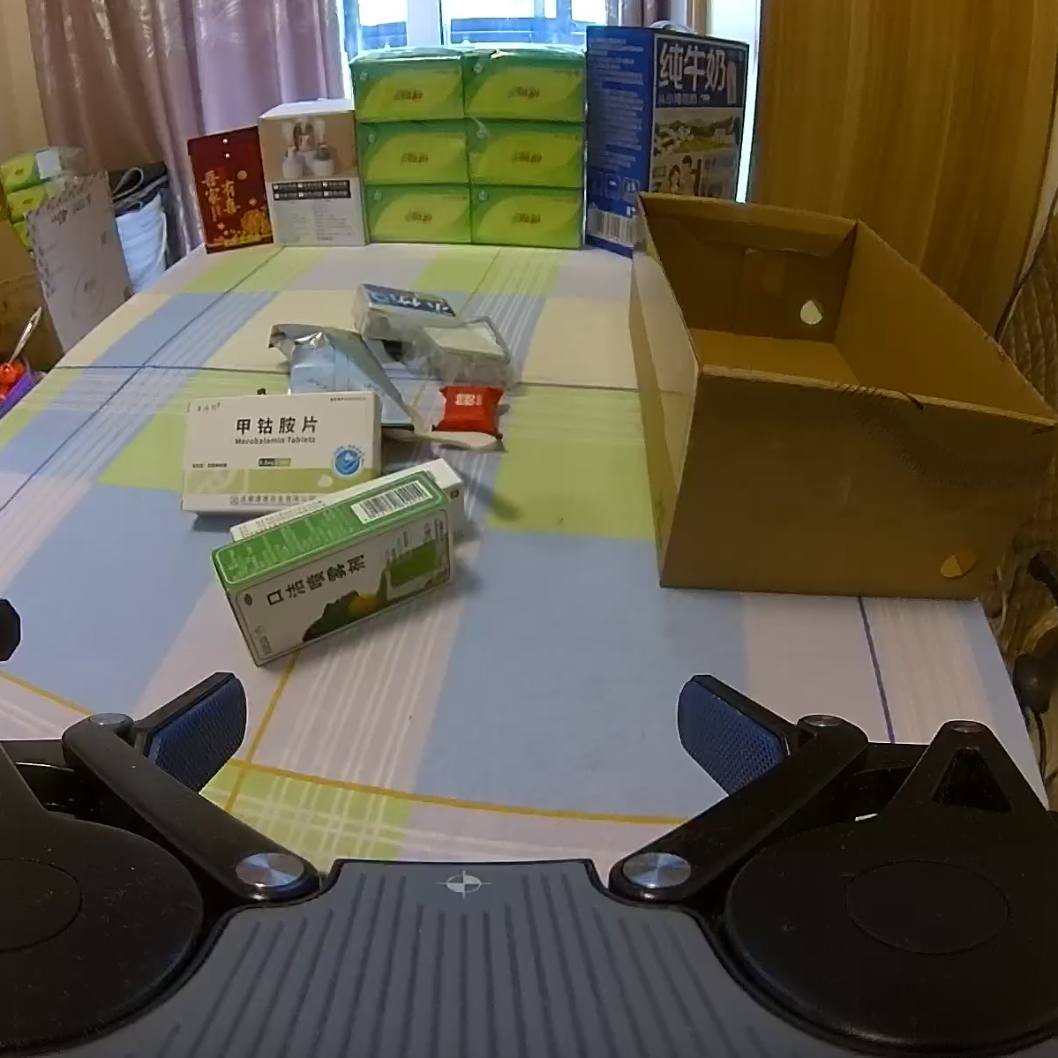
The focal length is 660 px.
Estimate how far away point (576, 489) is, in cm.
40.9
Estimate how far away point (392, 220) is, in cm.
74.8
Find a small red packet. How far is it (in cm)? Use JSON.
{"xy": [469, 408], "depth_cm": 44.7}
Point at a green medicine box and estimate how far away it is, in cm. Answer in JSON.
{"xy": [341, 569], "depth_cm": 30.2}
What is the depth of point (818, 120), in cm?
65.9
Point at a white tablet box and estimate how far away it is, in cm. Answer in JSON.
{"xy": [284, 454], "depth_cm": 37.6}
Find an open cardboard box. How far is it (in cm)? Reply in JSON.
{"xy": [818, 450], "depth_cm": 26.9}
